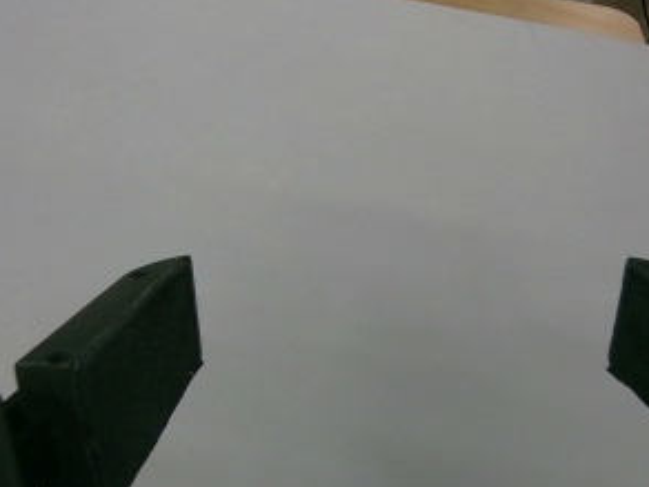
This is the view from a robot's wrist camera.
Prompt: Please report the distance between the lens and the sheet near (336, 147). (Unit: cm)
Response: 22.5 cm

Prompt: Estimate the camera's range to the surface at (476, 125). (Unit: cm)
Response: 24.1 cm

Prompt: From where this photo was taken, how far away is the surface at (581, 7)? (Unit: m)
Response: 0.368 m

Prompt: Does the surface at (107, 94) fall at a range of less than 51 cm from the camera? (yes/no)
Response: yes

